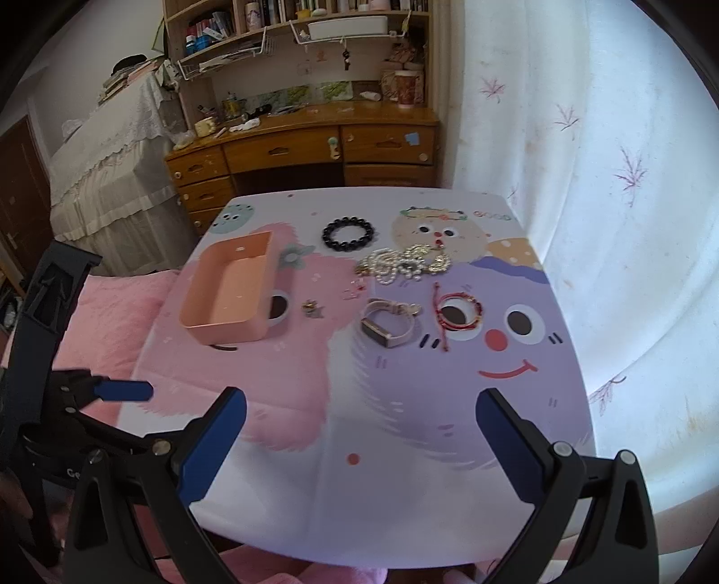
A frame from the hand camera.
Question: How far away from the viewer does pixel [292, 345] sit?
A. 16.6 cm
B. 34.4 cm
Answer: B

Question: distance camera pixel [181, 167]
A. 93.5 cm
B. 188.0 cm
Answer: A

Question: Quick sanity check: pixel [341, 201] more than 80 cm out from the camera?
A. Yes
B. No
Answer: B

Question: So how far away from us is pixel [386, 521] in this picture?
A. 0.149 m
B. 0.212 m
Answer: B

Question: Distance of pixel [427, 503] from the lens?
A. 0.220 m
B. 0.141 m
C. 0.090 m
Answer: A

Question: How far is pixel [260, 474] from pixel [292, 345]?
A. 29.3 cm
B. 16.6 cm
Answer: B

